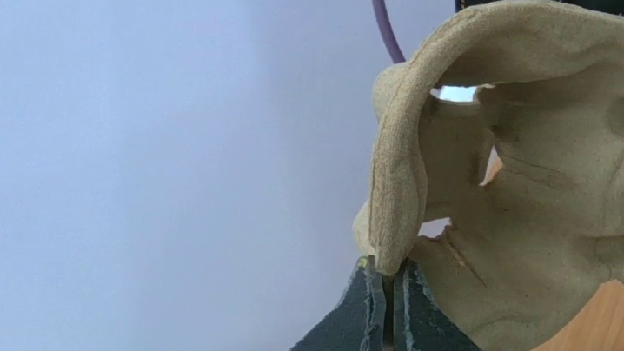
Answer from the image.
Find the distance between point [9, 215] and the camera.
1. 1.352 m 2. 0.629 m 3. 0.292 m
-> 2. 0.629 m
For point [475, 285] and point [330, 259], whose distance to the camera is larger?
1. point [330, 259] 2. point [475, 285]
-> 1. point [330, 259]
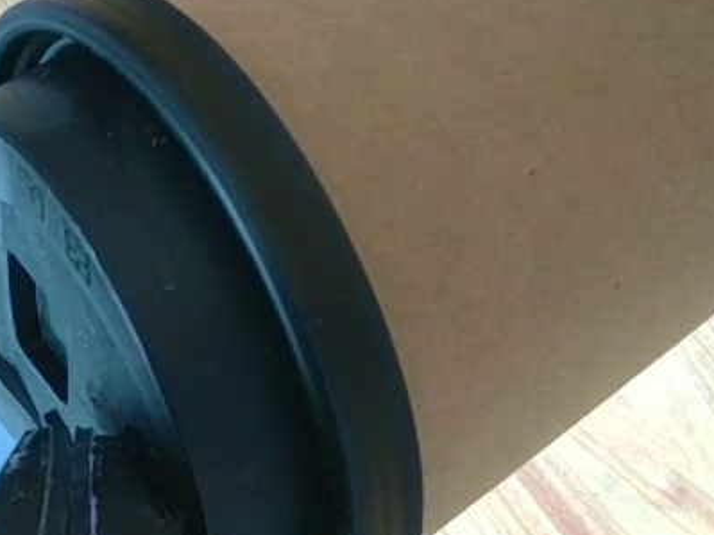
Find the distance between point [149, 288] and the camera.
1. 0.249 m 2. 0.114 m
-> 2. 0.114 m
For point [271, 310] and point [589, 374], whose distance to the camera is larger?
1. point [271, 310] 2. point [589, 374]
-> 2. point [589, 374]
